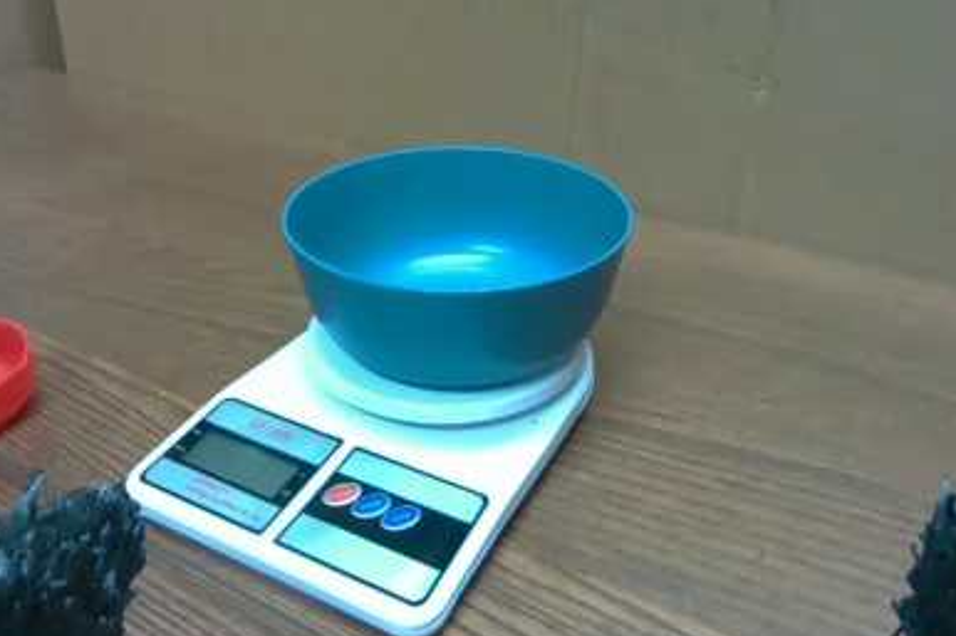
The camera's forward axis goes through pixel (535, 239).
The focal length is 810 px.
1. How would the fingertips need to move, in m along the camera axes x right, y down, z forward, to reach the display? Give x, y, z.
[-0.133, 0.059, 0.251]
